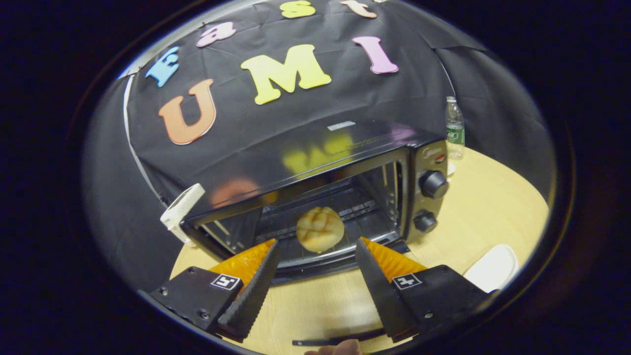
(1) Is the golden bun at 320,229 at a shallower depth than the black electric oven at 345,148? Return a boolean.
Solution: false
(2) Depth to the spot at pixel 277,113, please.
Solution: 59.0 cm
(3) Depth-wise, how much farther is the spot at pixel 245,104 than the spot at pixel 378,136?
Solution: 36.1 cm
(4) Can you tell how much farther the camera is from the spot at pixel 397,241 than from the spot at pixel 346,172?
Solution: 7.5 cm
